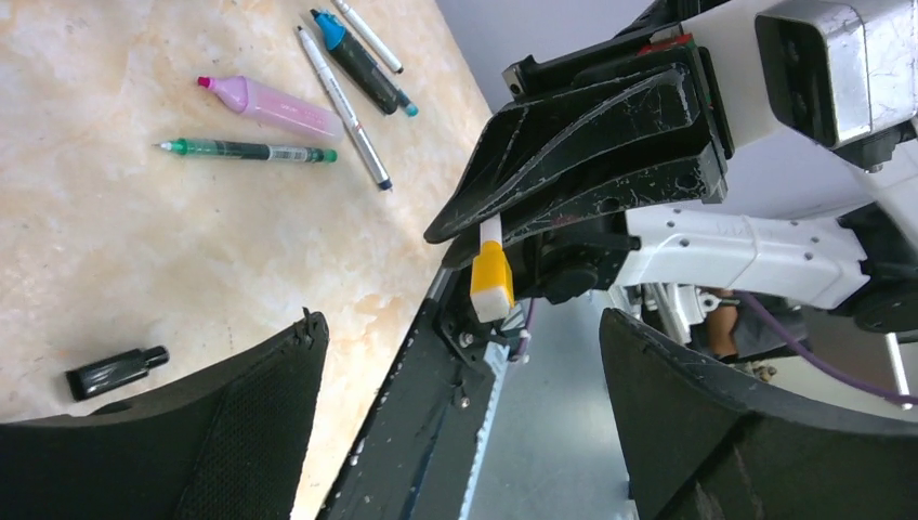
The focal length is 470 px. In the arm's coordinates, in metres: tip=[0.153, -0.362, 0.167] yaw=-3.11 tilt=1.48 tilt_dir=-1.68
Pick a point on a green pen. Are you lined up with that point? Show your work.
Green pen: at (186, 146)
Spot straight below the gripper: (201, 390)
Error right in the image: about -0.050 m
Error up in the image: about 0.111 m
Image right, in the arm's axes = (cos(yaw), sin(yaw)) = (cos(-3.11), sin(-3.11)) = (-1.000, -0.032)
Image up, in the arm's axes = (-sin(yaw), cos(yaw)) = (0.032, -1.000)
Move = error right * image right + error up * image up = -0.050 * (-1.000, -0.032) + 0.111 * (0.032, -1.000) = (0.054, -0.109) m
New position = tip + move = (0.153, -0.362) + (0.054, -0.109) = (0.207, -0.471) m
Length of the move = sqrt(0.054^2 + (-0.109)^2) = 0.122 m
Lined up (within 0.02 m)? 0.122 >= 0.02, so no
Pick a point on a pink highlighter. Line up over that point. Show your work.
Pink highlighter: at (253, 100)
Spot straight below the gripper: (201, 390)
Error right in the image: about -0.029 m, after correcting for the viewing angle (in raw pixels, the point is right of the landing spot)
Error up in the image: about 0.160 m
Image right, in the arm's axes = (cos(yaw), sin(yaw)) = (cos(-3.11), sin(-3.11)) = (-1.000, -0.032)
Image up, in the arm's axes = (-sin(yaw), cos(yaw)) = (0.032, -1.000)
Move = error right * image right + error up * image up = -0.029 * (-1.000, -0.032) + 0.160 * (0.032, -1.000) = (0.034, -0.159) m
New position = tip + move = (0.153, -0.362) + (0.034, -0.159) = (0.187, -0.521) m
Length of the move = sqrt(0.034^2 + (-0.159)^2) = 0.163 m
Already lined up (within 0.02 m)? 0.163 >= 0.02, so no
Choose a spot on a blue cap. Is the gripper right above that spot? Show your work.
Blue cap: at (332, 29)
Spot straight below the gripper: (201, 390)
Error right in the image: about 0.007 m
Error up in the image: about 0.270 m
Image right, in the arm's axes = (cos(yaw), sin(yaw)) = (cos(-3.11), sin(-3.11)) = (-1.000, -0.032)
Image up, in the arm's axes = (-sin(yaw), cos(yaw)) = (0.032, -1.000)
Move = error right * image right + error up * image up = 0.007 * (-1.000, -0.032) + 0.270 * (0.032, -1.000) = (0.002, -0.270) m
New position = tip + move = (0.153, -0.362) + (0.002, -0.270) = (0.155, -0.632) m
Length of the move = sqrt(0.002^2 + (-0.270)^2) = 0.270 m
Lined up (within 0.02 m)? 0.270 >= 0.02, so no
